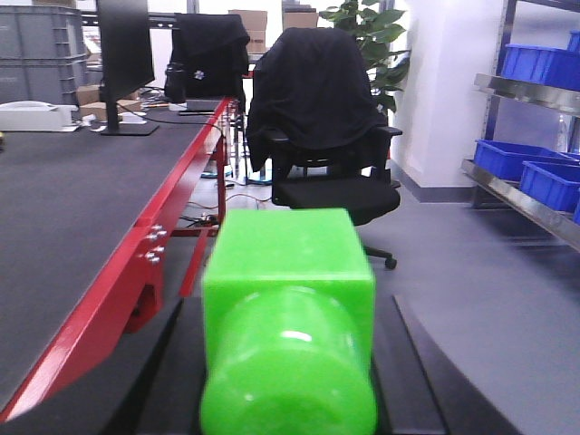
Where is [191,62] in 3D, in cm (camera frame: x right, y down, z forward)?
(-45.3, -70.1, 232.5)

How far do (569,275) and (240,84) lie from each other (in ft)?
6.375

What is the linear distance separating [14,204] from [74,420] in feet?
3.565

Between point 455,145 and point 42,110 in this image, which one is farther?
point 455,145

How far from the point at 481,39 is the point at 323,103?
1.231m

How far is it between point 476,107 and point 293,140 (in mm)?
1400

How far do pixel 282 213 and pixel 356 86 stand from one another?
2172 millimetres

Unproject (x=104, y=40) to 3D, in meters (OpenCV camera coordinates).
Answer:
(-0.509, -0.459, 1.315)

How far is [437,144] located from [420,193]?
1.146 ft

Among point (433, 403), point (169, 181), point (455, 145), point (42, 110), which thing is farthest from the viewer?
point (455, 145)

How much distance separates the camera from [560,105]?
203.3cm

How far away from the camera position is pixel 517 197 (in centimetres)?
233.6

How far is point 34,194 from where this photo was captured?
105.8 centimetres

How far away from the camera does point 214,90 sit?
244.7 centimetres

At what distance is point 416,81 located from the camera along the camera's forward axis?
3.051m

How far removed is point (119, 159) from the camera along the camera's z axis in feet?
4.371

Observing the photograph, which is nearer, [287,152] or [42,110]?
[42,110]

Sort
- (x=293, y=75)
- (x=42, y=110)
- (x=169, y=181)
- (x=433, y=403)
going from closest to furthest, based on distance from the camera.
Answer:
(x=433, y=403) → (x=169, y=181) → (x=42, y=110) → (x=293, y=75)

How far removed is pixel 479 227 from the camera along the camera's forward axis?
2711 mm

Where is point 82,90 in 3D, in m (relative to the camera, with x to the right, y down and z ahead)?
(-0.881, -0.481, 2.022)

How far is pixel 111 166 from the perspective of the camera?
1272 mm

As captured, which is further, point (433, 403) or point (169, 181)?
point (169, 181)

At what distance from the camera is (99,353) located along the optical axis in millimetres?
573
